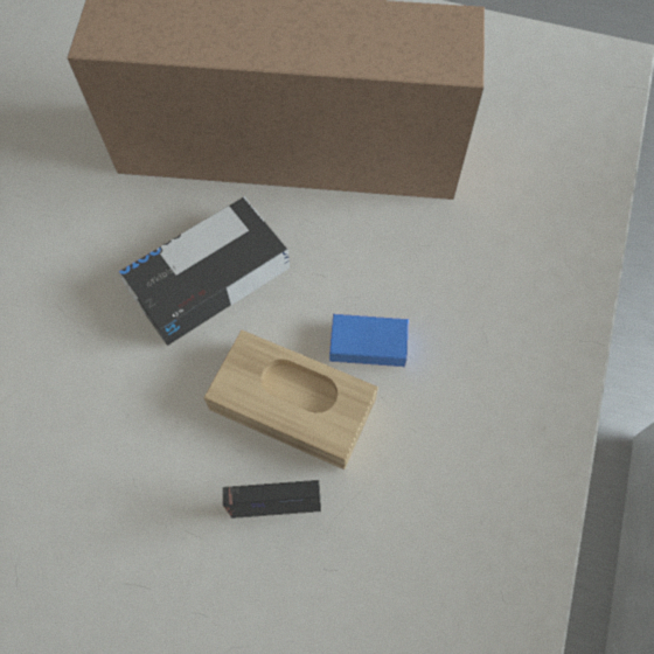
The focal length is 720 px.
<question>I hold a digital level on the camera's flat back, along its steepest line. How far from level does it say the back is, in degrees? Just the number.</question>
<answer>25</answer>
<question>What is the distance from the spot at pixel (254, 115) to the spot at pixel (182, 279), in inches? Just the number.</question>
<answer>4.7</answer>
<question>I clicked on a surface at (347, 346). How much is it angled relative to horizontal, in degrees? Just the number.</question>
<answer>0</answer>
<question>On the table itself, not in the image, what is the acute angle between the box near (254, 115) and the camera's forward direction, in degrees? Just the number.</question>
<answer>84</answer>
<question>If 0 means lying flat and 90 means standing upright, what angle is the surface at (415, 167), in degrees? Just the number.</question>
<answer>90</answer>
